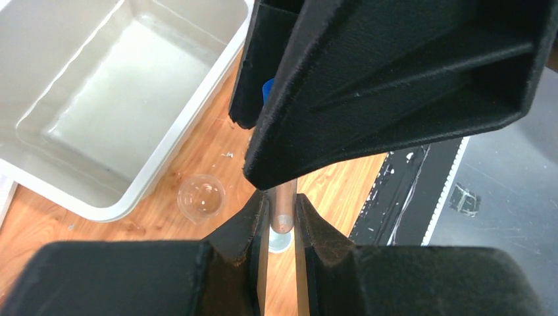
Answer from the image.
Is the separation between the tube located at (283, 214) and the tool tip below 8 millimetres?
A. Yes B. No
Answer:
B
